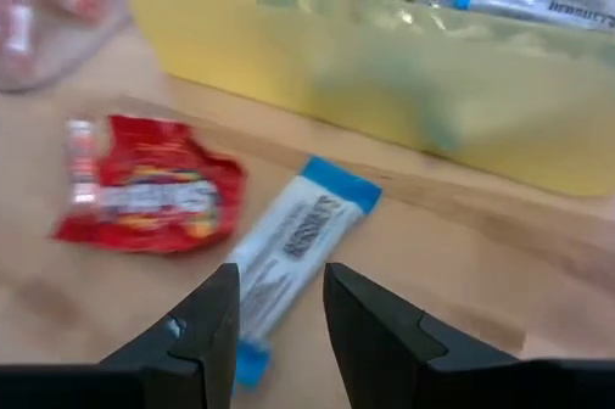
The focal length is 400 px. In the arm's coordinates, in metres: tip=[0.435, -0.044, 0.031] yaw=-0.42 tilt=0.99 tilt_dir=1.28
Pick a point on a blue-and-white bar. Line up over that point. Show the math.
Blue-and-white bar: pixel (286, 250)
Going straight down, the gripper lands at: (303, 329)
Offset right in the picture ≈ -0.003 m
Offset up in the picture ≈ 0.027 m
Picture right, in the arm's axes = (cos(yaw), sin(yaw)) = (cos(-0.42), sin(-0.42)) = (0.913, -0.408)
Picture up, in the arm's axes = (-sin(yaw), cos(yaw)) = (0.408, 0.913)
Move = offset right * picture right + offset up * picture up = -0.003 * (0.913, -0.408) + 0.027 * (0.408, 0.913) = (0.008, 0.026) m
Goal = tip + move = (0.435, -0.044) + (0.008, 0.026) = (0.443, -0.018) m
Distance to move = sqrt(0.008^2 + 0.026^2) = 0.027 m
Lined up before moving (within 0.02 m)? 0.027 >= 0.02, so no
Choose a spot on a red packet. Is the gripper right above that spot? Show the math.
Red packet: pixel (149, 190)
Going straight down, the gripper lands at: (303, 329)
Offset right in the picture ≈ -0.062 m
Offset up in the picture ≈ 0.063 m
Picture right, in the arm's axes = (cos(yaw), sin(yaw)) = (cos(-0.42), sin(-0.42)) = (0.913, -0.408)
Picture up, in the arm's axes = (-sin(yaw), cos(yaw)) = (0.408, 0.913)
Move = offset right * picture right + offset up * picture up = -0.062 * (0.913, -0.408) + 0.063 * (0.408, 0.913) = (-0.031, 0.083) m
Goal = tip + move = (0.435, -0.044) + (-0.031, 0.083) = (0.404, 0.039) m
Distance to move = sqrt((-0.031)^2 + 0.083^2) = 0.089 m
Lined up (within 0.02 m)? 0.089 >= 0.02, so no
